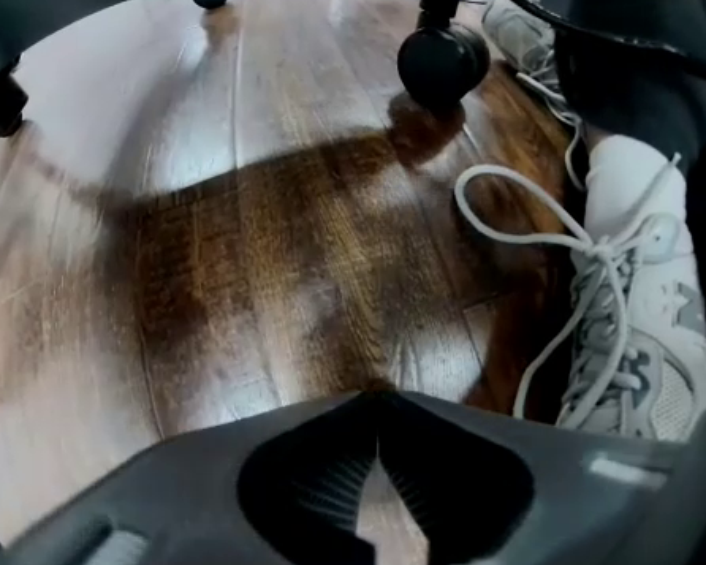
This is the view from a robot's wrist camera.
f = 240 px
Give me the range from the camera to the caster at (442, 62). ~12.2 cm
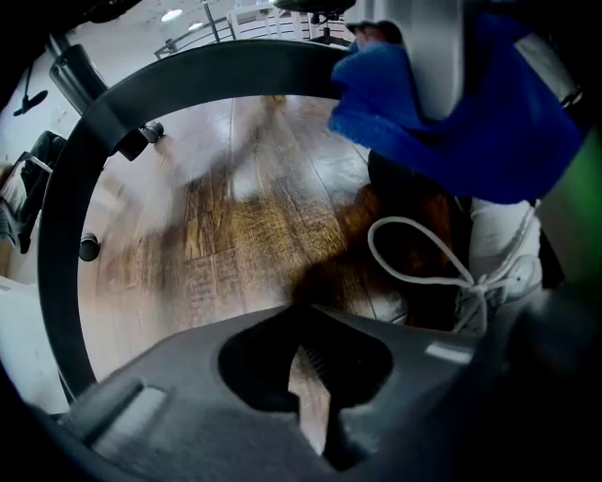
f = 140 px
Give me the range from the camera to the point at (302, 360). ~9.1 cm
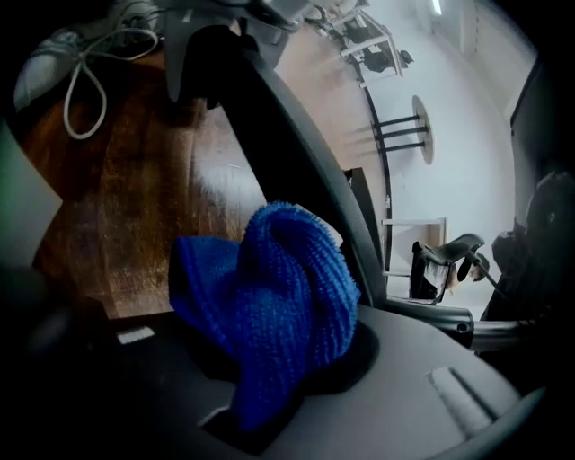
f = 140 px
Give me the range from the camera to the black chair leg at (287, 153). ~6.8 cm
